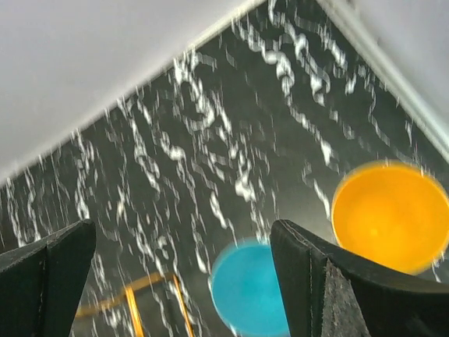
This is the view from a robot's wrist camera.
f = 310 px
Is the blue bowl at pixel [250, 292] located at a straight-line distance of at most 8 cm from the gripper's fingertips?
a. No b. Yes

a

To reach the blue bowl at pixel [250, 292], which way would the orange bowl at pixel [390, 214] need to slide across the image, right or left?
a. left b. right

a

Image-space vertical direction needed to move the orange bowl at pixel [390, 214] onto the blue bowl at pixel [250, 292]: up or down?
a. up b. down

b

